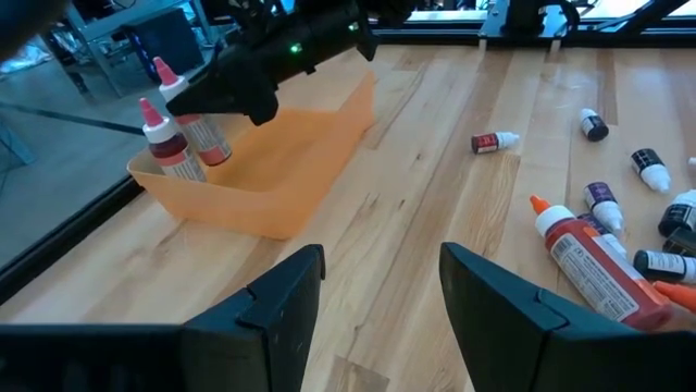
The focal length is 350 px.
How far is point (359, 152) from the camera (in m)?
0.414
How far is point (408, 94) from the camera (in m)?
0.502
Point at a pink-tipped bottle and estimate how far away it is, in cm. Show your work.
Location: (170, 150)
Edges: (150, 152), (182, 135)
Apparent size = √((182 − 150)² + (152 − 135)²) = 36 px
Physical size ≈ 3.3 cm
Depth = focal length × physical size / apparent size = 350 × 3.3 / 36 = 32.1 cm
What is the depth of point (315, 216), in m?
0.349
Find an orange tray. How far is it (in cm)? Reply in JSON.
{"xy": [259, 196], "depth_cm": 28.6}
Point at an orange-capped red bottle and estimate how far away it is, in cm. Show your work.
Location: (622, 297)
Edges: (574, 284), (611, 247)
Apparent size = √((611 − 574)² + (284 − 247)²) = 52 px
Physical size ≈ 3.4 cm
Depth = focal length × physical size / apparent size = 350 × 3.4 / 52 = 22.9 cm
